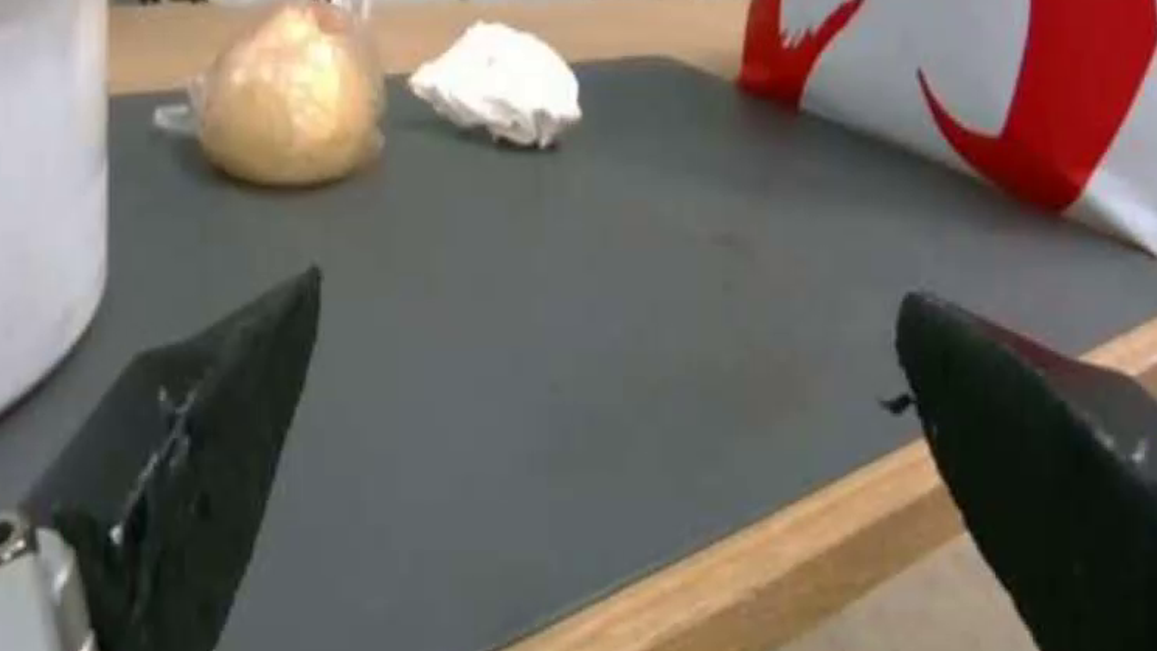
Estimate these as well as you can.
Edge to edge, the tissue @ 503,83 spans 77 millimeters.
